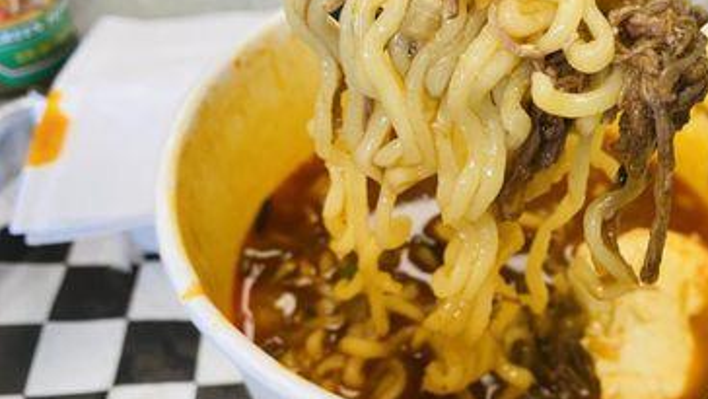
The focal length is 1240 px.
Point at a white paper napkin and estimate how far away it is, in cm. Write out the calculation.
Location: (119, 123)
Edge pixels: (41, 242), (195, 16)
Size in pixels = √((195 − 41)² + (242 − 16)²) = 273 px
Actual size ≈ 6.9 cm
Distance = focal length × actual size ÷ size in pixels = 1240 × 6.9 ÷ 273 = 31.3 cm
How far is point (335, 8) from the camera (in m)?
0.235
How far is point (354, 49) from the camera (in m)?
0.232
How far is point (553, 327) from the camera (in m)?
0.274
